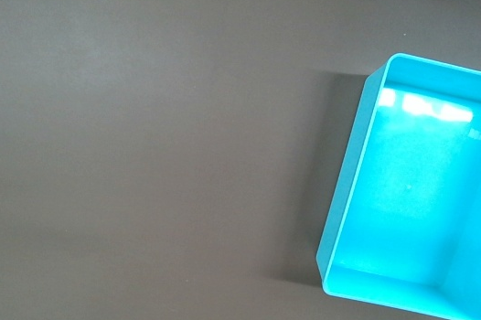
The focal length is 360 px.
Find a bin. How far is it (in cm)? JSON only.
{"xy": [341, 215], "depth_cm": 44.2}
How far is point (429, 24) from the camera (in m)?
0.505
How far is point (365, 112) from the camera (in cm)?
45.7
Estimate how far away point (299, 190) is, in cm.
55.9
